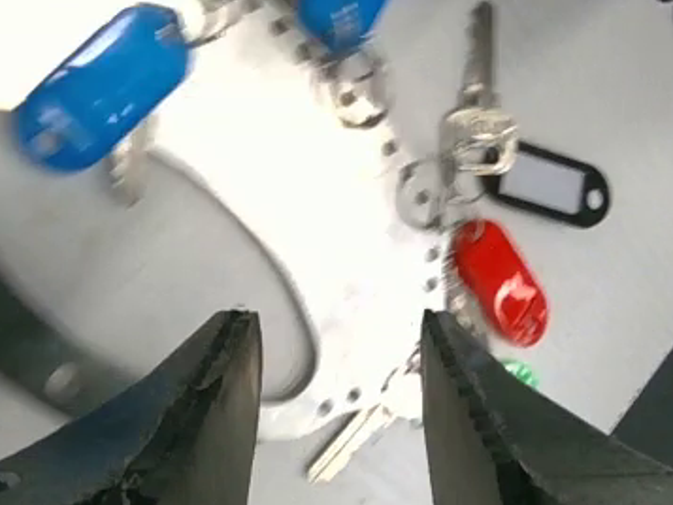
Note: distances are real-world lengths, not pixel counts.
The vector from point (298, 255) to point (470, 285) has a length of 6.0 cm.
The vector from point (0, 272) to point (658, 438) has a length of 24.7 cm.
The vector from point (189, 170) to point (611, 351) has a length of 17.2 cm.
